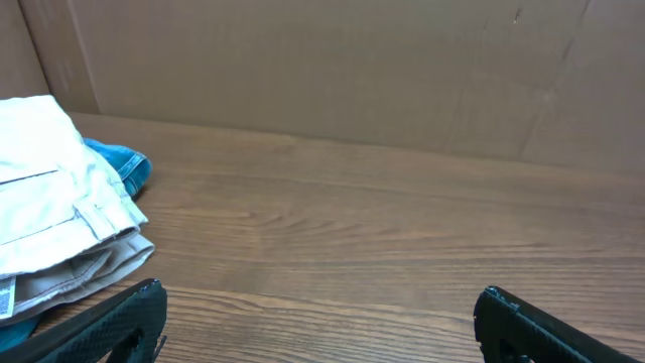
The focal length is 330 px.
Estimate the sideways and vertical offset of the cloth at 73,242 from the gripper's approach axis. 18.6 cm to the left / 7.4 cm down
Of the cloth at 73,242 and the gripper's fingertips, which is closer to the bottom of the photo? the gripper's fingertips
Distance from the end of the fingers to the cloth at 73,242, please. 23.6 cm
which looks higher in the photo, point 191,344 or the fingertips the fingertips
